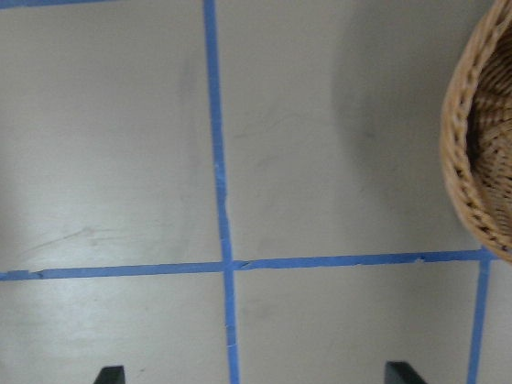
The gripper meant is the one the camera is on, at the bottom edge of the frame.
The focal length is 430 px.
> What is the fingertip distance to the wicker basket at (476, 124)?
~30.3 cm
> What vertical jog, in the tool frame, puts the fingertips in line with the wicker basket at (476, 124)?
up 11.4 cm
